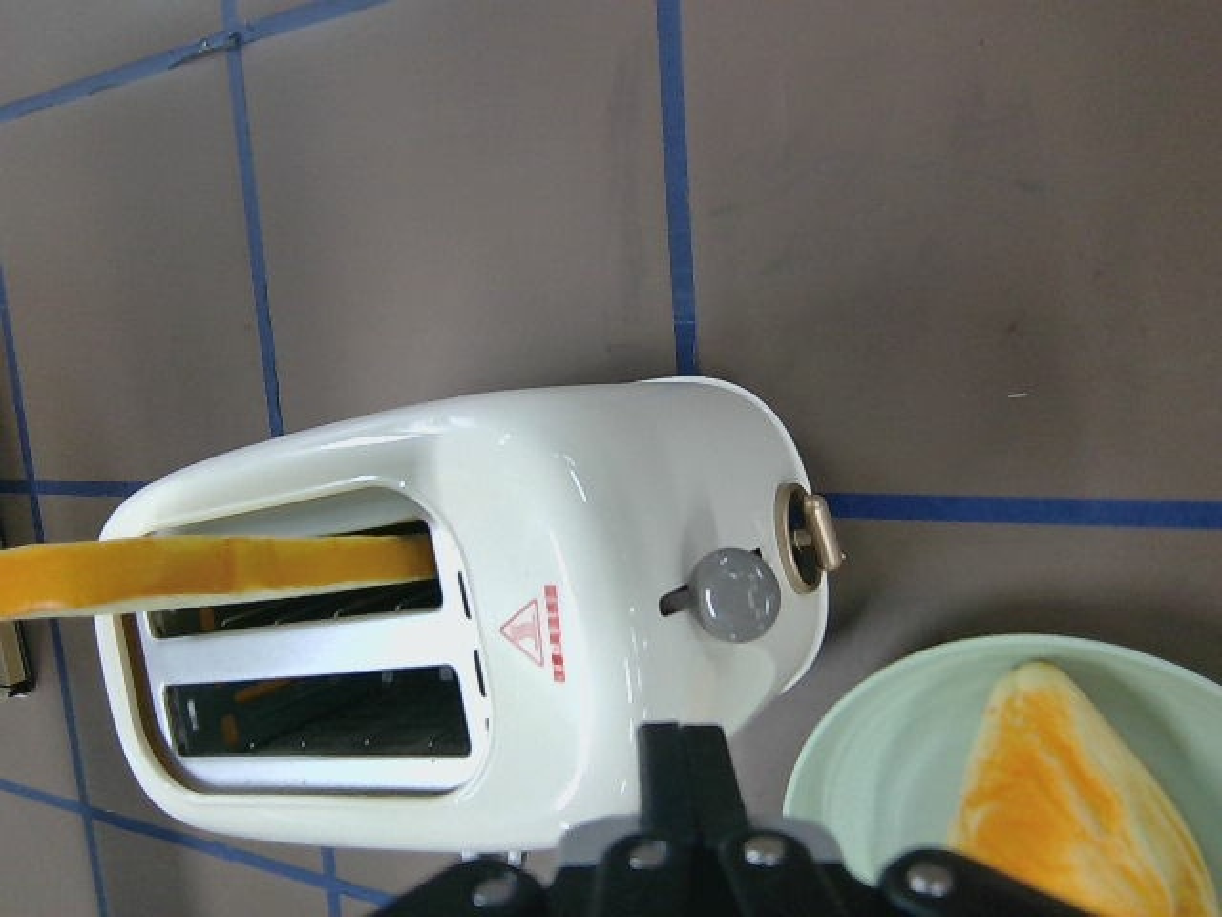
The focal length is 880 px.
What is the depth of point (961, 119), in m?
0.311
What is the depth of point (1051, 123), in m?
0.299
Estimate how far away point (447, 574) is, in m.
0.242
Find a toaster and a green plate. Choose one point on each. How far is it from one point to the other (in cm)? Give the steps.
Toaster: pixel (631, 535), depth ≈ 21.9 cm
Green plate: pixel (881, 768), depth ≈ 35.8 cm
Difference across the image ≈ 14.9 cm
Depth difference = 35.8 − 21.9 = 13.9 cm
Total distance = √(difference across the image² + depth difference²) = √(14.9² + 13.9²) = 20.4 cm
